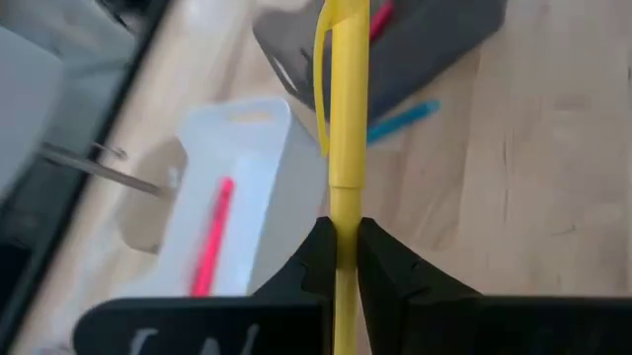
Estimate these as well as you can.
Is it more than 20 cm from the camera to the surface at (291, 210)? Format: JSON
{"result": true}
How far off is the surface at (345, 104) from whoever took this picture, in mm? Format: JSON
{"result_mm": 99}
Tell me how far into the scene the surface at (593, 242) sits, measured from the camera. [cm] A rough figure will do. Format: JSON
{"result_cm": 19}
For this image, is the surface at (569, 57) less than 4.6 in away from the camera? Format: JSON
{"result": false}
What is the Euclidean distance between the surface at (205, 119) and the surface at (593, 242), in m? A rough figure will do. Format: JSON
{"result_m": 0.32}
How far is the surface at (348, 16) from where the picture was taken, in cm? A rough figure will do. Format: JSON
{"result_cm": 10}
